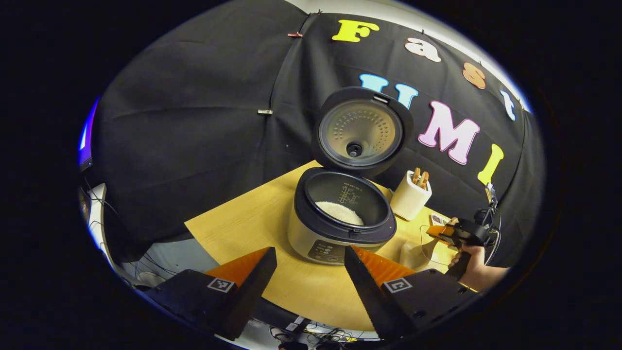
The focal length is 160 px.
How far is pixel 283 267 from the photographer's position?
0.924 feet

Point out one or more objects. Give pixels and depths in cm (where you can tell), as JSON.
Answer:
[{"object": "bench", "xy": [243, 226], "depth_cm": 35.8}, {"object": "rice cooker", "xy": [340, 218]}]

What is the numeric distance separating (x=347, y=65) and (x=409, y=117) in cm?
73.4

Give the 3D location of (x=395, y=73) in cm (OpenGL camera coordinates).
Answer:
(49.2, 69.0, -59.9)

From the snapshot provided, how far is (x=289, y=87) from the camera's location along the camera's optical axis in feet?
2.72

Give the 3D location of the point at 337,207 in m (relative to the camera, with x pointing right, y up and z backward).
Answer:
(0.076, -0.097, -0.437)

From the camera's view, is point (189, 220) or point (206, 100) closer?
point (189, 220)

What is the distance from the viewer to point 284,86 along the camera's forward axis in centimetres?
82.6

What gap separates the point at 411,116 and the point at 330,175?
26.7 cm

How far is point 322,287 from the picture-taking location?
0.25 metres

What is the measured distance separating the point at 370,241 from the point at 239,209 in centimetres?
35.8

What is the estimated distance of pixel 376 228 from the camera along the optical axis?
0.26m

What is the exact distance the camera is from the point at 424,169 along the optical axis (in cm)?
73.0

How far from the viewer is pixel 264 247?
31.9cm

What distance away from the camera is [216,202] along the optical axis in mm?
828

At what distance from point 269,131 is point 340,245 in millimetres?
910

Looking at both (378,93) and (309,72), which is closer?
(378,93)

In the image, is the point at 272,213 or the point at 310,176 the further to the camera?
the point at 272,213
